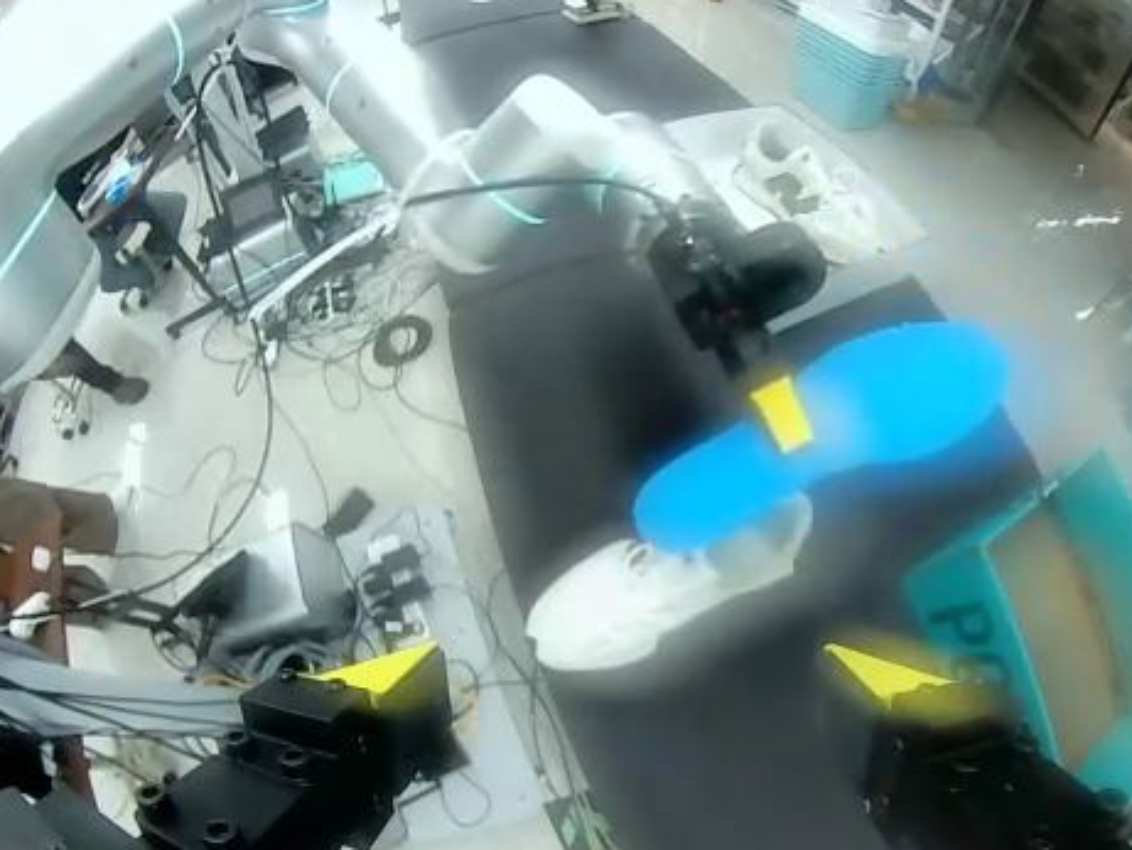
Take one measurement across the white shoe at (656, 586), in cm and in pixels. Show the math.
Physical size ≈ 27.6 cm
Opposite edges: (535, 647), (810, 510)
Size in pixels = √((810 - 535)² + (647 - 510)²) = 307 px
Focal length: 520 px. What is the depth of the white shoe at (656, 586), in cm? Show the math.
Depth = focal length · physical size / size in pixels = 520 · 27.6 / 307 = 46.7 cm
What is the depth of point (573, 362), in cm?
62.6
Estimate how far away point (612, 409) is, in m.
0.60
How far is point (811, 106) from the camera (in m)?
2.21
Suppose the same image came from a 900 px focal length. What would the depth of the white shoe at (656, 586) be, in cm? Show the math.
Depth = focal length · physical size / size in pixels = 900 · 27.6 / 307 = 80.9 cm
